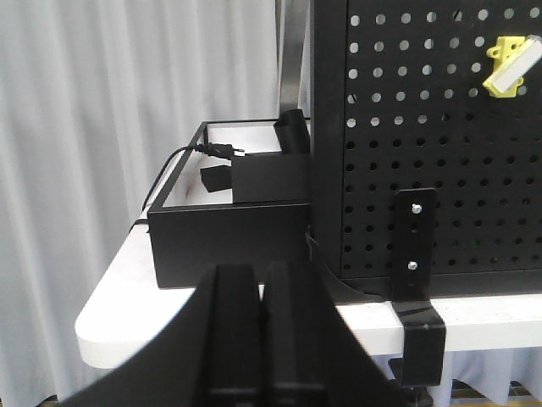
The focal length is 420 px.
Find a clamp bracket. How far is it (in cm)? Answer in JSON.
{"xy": [415, 246], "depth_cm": 31.1}
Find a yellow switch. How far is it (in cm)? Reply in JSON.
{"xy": [510, 64], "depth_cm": 25.9}
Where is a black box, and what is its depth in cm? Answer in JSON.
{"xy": [229, 230], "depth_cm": 34.5}
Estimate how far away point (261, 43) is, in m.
0.96
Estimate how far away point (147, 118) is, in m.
1.02
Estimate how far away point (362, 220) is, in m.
0.31
